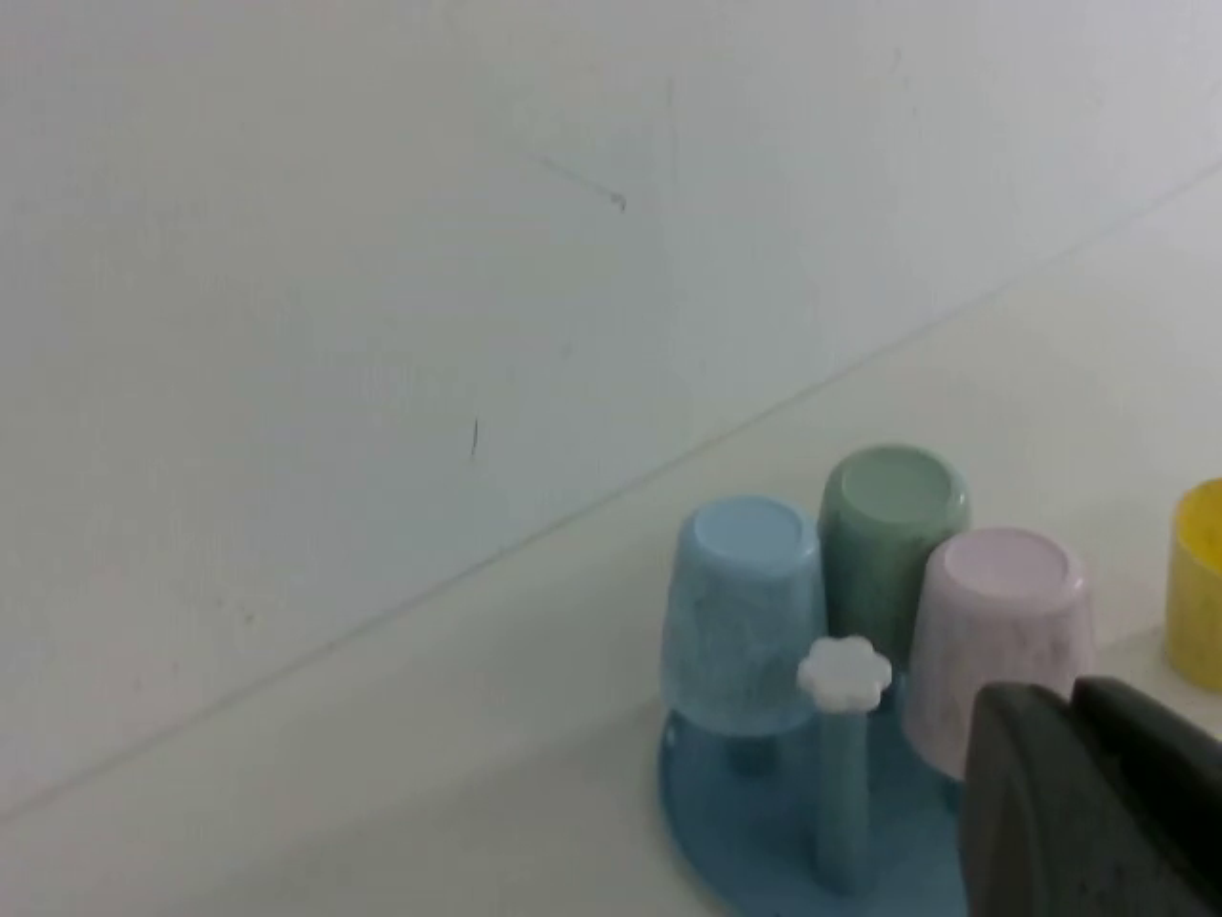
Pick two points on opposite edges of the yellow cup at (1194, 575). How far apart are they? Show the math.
Real span ≈ 9.4 cm
Edges: (1194, 490), (1194, 682)
Span in pixels = 682 - 490 = 192 px
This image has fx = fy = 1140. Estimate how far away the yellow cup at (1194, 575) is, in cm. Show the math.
Depth = focal length * real span / span in pixels = 1140 * 9.4 / 192 = 55.8 cm
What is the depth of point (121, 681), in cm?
58.9
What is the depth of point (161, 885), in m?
0.556
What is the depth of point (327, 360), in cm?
56.8
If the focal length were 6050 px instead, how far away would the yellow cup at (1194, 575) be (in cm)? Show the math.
Depth = focal length * real span / span in pixels = 6050 * 9.4 / 192 = 296.2 cm
